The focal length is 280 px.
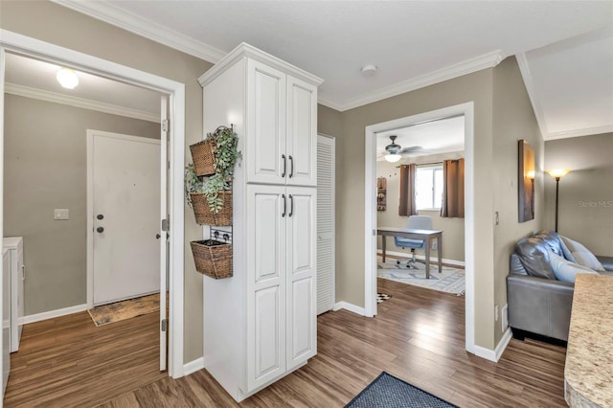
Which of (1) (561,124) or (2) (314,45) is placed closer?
(2) (314,45)

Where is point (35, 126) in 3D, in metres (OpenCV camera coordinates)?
(-2.85, -0.81, 2.94)

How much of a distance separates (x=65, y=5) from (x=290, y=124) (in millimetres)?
1453

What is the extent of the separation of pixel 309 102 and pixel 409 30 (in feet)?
2.76

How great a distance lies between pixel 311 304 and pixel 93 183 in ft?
9.73

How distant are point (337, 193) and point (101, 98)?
292 cm

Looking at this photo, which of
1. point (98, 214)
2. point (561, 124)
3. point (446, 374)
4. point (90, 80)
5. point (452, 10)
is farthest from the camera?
point (561, 124)

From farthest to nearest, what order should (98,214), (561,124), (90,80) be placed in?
(561,124) > (98,214) > (90,80)

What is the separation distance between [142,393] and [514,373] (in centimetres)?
267

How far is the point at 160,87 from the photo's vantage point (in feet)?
6.45

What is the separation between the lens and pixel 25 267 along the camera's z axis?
2.86 m

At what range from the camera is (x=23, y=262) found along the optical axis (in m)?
2.82

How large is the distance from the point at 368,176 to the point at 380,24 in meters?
1.57

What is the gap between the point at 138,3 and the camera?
1.67 metres

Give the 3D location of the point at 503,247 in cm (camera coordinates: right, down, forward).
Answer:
(179, 40, 254)

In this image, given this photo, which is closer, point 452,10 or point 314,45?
point 452,10

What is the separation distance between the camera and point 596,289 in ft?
3.84

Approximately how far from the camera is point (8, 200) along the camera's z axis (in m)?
2.77

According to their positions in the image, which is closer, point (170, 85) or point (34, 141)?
point (170, 85)

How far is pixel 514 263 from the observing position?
8.87 feet

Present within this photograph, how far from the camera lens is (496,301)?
235 cm

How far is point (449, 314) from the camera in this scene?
324cm

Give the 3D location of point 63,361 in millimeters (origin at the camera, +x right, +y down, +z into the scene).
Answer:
(-1940, 1259, 2229)
